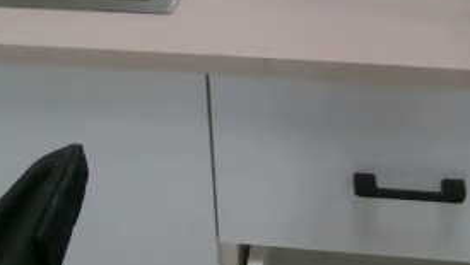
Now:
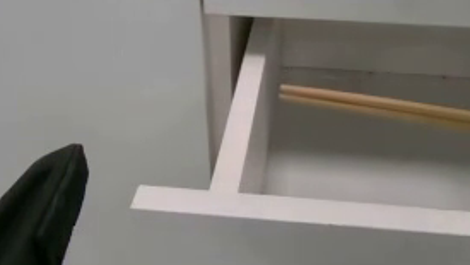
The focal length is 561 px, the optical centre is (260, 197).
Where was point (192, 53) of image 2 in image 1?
[210, 263]
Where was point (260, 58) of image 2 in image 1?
out of view
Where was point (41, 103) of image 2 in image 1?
out of view
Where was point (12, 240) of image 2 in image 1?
on the gripper
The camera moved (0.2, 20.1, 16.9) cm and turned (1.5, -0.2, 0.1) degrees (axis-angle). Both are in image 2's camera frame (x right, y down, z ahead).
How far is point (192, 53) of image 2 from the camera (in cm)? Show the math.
Same point in image 1: (210, 263)
Lens distortion: small
Without the rotation = (210, 263) rotated by (-1.5, 0.2, -0.1) degrees = (212, 278)
Parallax in y = 278 - 53 = 225 px
Pixels from centre = 278 - 197 = 81 px
Depth = (focal length * move down - pixels from centre * move ahead) / parallax = (561 * 20.1 - 81 * 16.9) / 225 = (11276.1 - 1368.9) / 225 = 9907.2 / 225 = 44.0 cm
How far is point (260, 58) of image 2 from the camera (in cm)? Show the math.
Same point in image 1: out of view, so can't triangulate
Depth: about 44.2 cm
